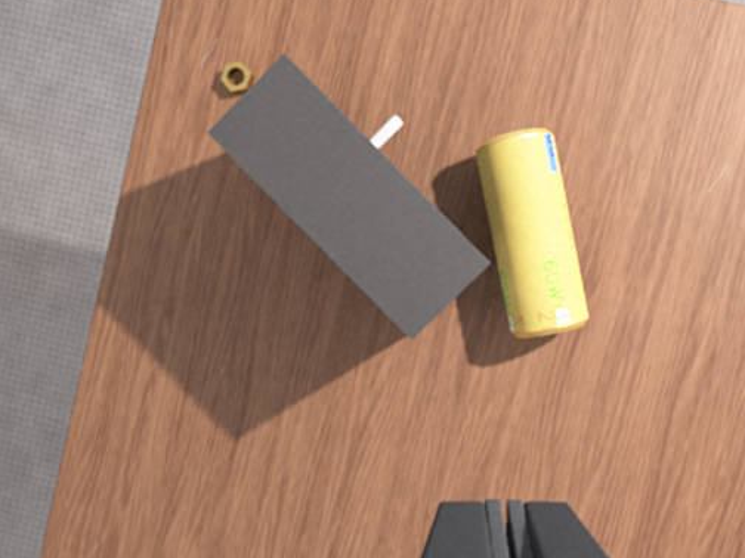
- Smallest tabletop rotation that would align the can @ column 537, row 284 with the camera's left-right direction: 78°
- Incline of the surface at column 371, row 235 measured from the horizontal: 0°
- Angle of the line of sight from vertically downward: 7°
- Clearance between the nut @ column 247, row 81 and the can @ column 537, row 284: 6.6 inches
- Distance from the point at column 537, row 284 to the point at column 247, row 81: 9.8 inches
